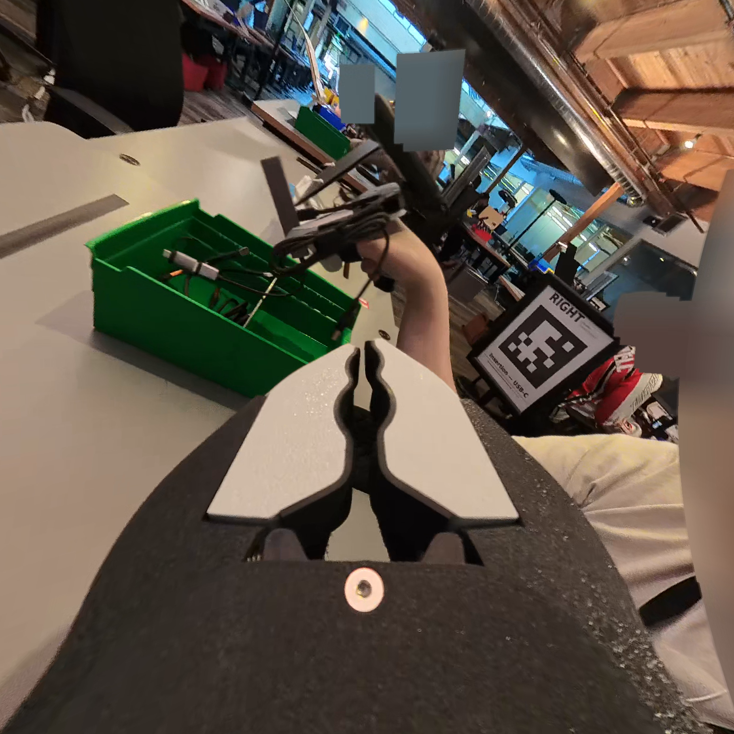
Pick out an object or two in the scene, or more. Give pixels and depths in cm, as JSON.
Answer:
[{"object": "framed marker sign", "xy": [538, 344], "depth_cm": 79.6}, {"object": "hub", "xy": [313, 231], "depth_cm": 34.7}, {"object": "bin", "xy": [173, 327], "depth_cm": 32.9}]

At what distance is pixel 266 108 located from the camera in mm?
1564

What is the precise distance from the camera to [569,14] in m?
4.39

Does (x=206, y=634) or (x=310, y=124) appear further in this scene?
(x=310, y=124)

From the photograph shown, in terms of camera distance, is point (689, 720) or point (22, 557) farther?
point (22, 557)

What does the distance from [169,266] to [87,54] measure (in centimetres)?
97.3

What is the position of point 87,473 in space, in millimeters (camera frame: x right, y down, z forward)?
(-224, 85, 257)

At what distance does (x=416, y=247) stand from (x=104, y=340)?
0.35 metres

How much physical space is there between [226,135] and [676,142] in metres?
7.08

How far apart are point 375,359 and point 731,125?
571.2cm

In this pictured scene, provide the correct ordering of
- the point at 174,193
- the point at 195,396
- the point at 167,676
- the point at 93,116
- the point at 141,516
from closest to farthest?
1. the point at 167,676
2. the point at 141,516
3. the point at 195,396
4. the point at 174,193
5. the point at 93,116

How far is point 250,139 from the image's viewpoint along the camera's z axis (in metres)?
1.27

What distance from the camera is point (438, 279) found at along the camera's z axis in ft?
1.25

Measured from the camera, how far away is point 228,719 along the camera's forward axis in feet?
0.12

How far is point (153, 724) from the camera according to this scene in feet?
0.12

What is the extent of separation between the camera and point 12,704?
0.566 feet

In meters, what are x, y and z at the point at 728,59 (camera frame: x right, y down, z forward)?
(3.752, -3.193, 3.275)

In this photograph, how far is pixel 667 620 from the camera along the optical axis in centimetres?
27.7
